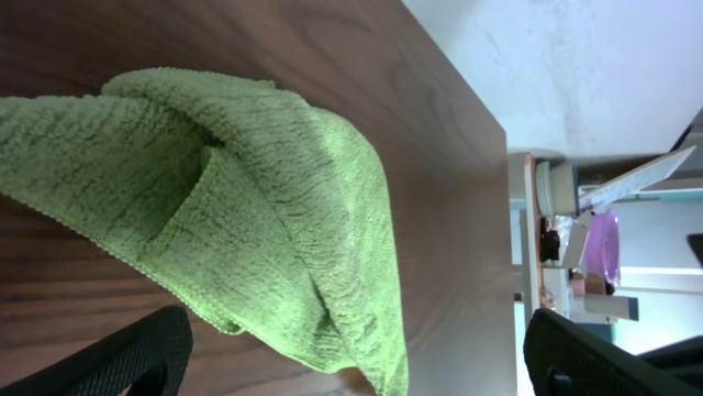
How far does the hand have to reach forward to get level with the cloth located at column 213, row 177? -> about 0.045 meters
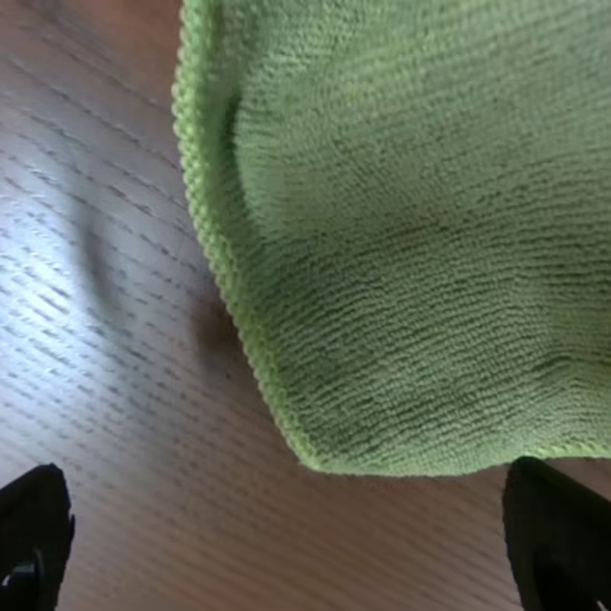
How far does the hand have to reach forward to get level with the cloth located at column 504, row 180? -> about 0.033 meters
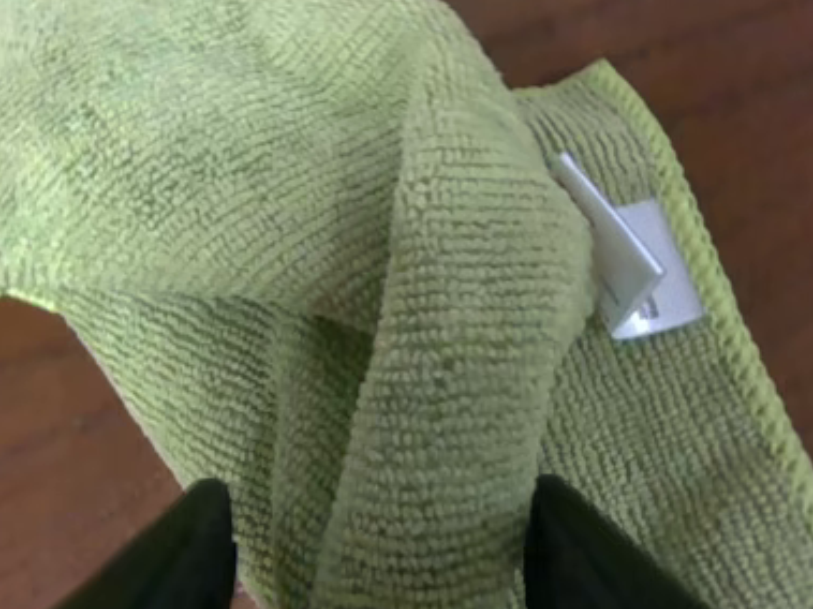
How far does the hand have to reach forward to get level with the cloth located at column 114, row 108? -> about 0.039 meters
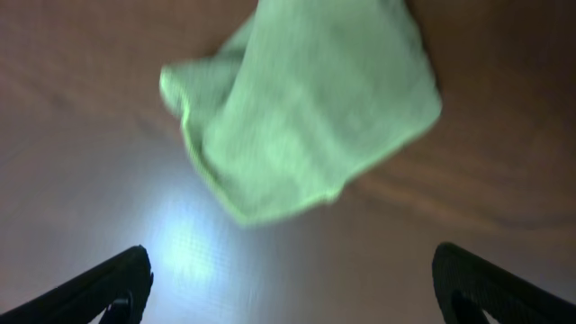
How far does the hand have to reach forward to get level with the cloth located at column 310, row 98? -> about 0.149 meters
